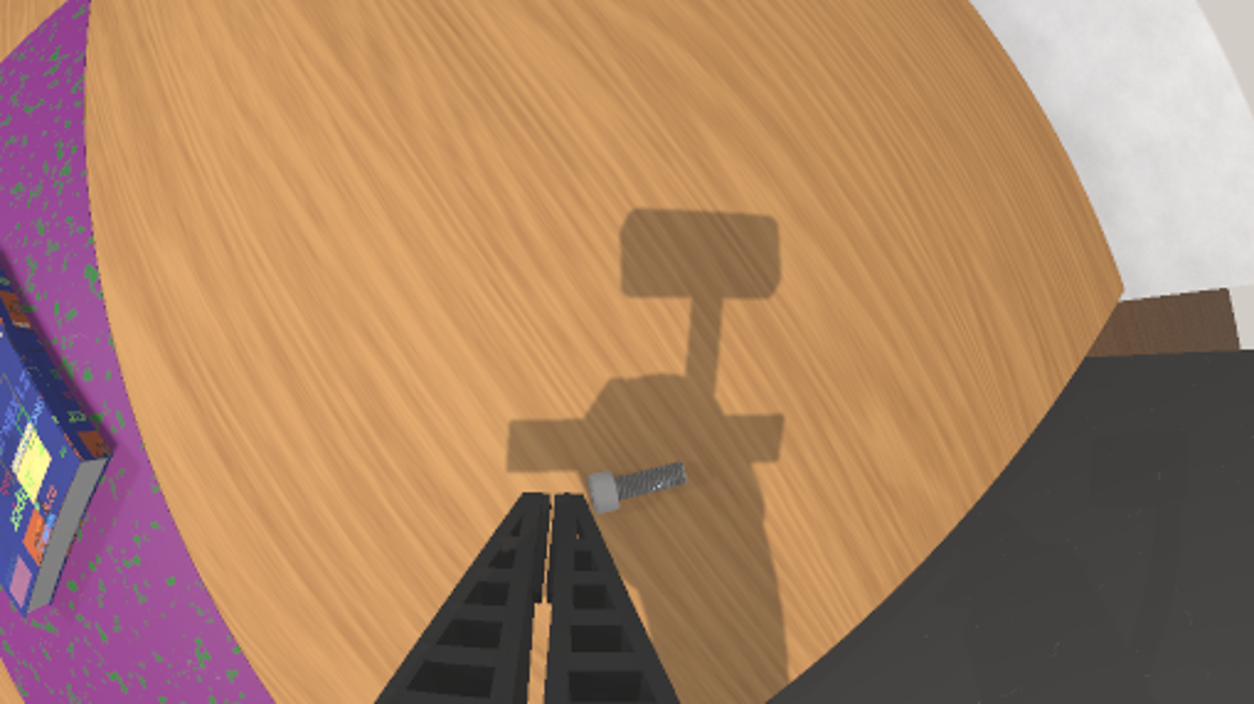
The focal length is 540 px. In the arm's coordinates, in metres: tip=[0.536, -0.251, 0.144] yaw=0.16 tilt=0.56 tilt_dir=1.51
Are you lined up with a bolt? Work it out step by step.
Bolt: at (631, 486)
Going straight down, the gripper lands at: (538, 446)
Error right in the image ≈ 0.043 m
Error up in the image ≈ -0.017 m
Image right, in the arm's axes = (cos(yaw), sin(yaw)) = (cos(0.16), sin(0.16)) = (0.987, 0.159)
Image up, in the arm's axes = (-sin(yaw), cos(yaw)) = (-0.159, 0.987)
Move = error right * image right + error up * image up = 0.043 * (0.987, 0.159) + (-0.017) * (-0.159, 0.987) = (0.045, -0.010) m
Goal = tip + move = (0.536, -0.251) + (0.045, -0.010) = (0.581, -0.261) m
Distance to move = sqrt(0.045^2 + (-0.010)^2) = 0.046 m
Lined up (within 0.02 m)? 0.046 >= 0.02, so no
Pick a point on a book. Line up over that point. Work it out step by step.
Book: at (38, 432)
Going straight down, the gripper lands at: (538, 446)
Error right in the image ≈ -0.292 m
Error up in the image ≈ 0.004 m
Image right, in the arm's axes = (cos(yaw), sin(yaw)) = (cos(0.16), sin(0.16)) = (0.987, 0.159)
Image up, in the arm's axes = (-sin(yaw), cos(yaw)) = (-0.159, 0.987)
Move = error right * image right + error up * image up = -0.292 * (0.987, 0.159) + 0.004 * (-0.159, 0.987) = (-0.289, -0.042) m
Goal = tip + move = (0.536, -0.251) + (-0.289, -0.042) = (0.247, -0.293) m
Distance to move = sqrt((-0.289)^2 + (-0.042)^2) = 0.292 m
Lined up to begin with (within 0.02 m)? 0.292 >= 0.02, so no
